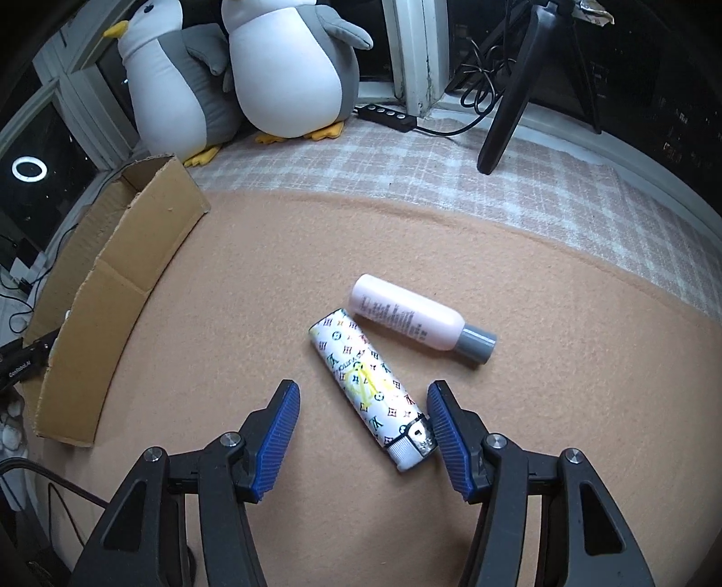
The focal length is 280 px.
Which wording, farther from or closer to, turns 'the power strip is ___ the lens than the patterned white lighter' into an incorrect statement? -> closer to
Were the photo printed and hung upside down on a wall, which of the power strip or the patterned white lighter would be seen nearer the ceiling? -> the patterned white lighter
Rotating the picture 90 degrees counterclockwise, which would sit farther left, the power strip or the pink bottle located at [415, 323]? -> the power strip
